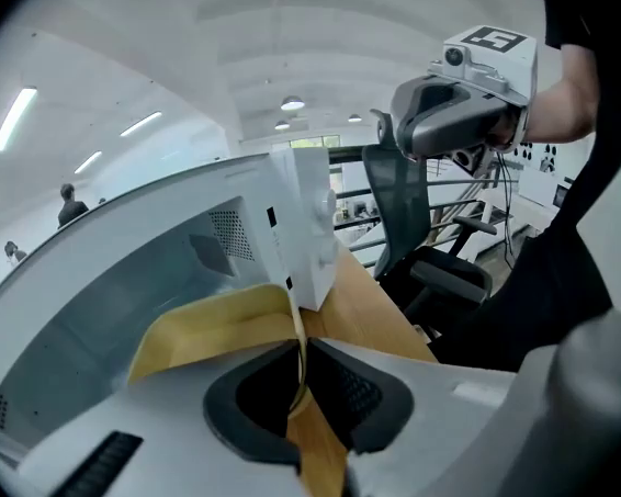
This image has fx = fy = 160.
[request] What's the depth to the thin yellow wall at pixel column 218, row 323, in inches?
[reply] The camera is 6.2 in from the thin yellow wall at pixel column 218, row 323.
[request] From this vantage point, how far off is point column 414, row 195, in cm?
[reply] I'd say 69.7 cm.
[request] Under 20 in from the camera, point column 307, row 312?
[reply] yes
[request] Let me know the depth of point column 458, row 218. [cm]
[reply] Looks like 71.3 cm.
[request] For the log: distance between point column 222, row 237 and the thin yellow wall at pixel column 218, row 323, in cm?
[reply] Close to 10.5 cm.
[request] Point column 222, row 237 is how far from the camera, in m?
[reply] The depth is 0.196 m.
